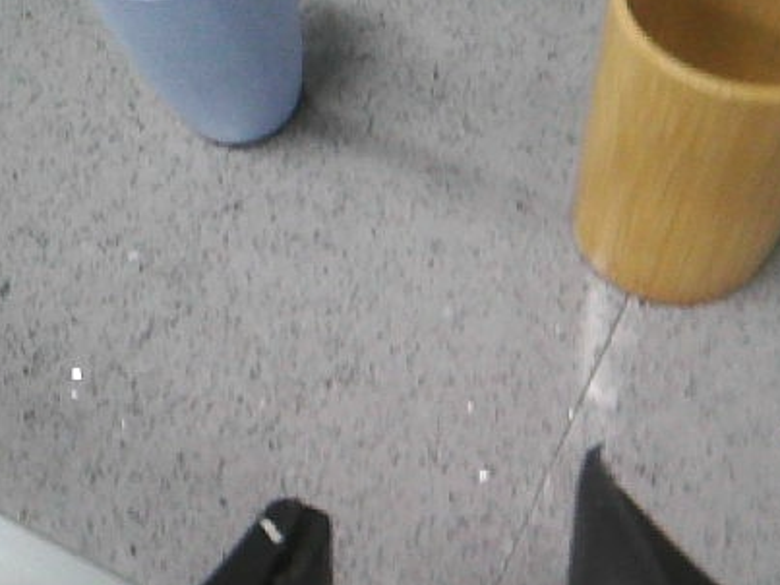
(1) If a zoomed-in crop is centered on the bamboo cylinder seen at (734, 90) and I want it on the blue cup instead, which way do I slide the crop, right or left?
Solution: left
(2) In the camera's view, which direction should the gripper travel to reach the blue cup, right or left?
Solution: left
